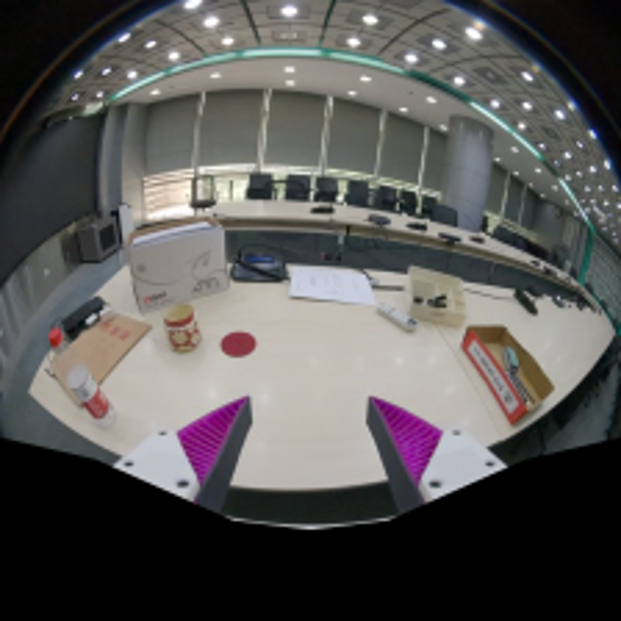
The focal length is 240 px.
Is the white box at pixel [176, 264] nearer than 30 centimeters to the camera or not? no
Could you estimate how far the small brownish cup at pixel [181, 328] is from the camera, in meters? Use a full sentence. In this image, the depth of the small brownish cup at pixel [181, 328] is roughly 0.501 meters.
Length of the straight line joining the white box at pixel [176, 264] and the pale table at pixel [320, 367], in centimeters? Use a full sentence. From the white box at pixel [176, 264] to the pale table at pixel [320, 367] it is 50.4 centimeters.
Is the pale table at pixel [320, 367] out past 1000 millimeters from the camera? no
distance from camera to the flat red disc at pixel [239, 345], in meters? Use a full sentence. The flat red disc at pixel [239, 345] lies at roughly 0.583 meters from the camera.
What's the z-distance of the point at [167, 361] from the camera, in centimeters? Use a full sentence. From the viewpoint of this photo, the point at [167, 361] is 49.9 centimeters away.
